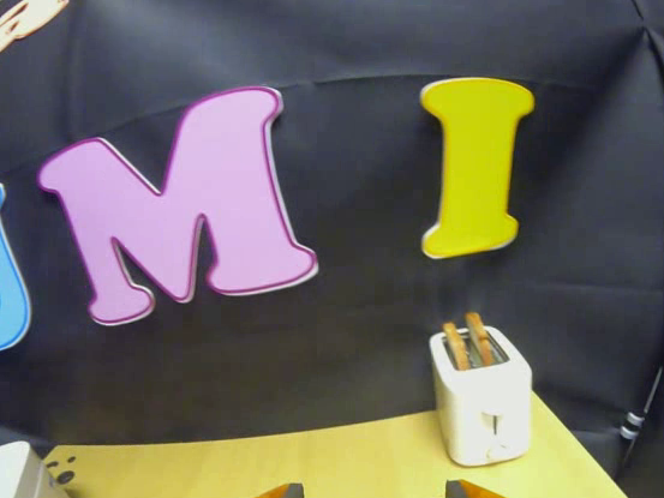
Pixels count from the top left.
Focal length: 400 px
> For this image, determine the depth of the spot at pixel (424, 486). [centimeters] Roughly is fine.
It's about 42 centimeters away.
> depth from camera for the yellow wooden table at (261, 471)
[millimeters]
Roughly 516 millimeters.
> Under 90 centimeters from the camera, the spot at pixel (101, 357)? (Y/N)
Y.
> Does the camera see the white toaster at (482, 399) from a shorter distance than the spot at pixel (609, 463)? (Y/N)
Y.
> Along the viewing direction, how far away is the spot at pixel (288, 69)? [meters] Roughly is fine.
Depth: 0.45 meters.
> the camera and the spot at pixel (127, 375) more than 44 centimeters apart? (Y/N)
Y.
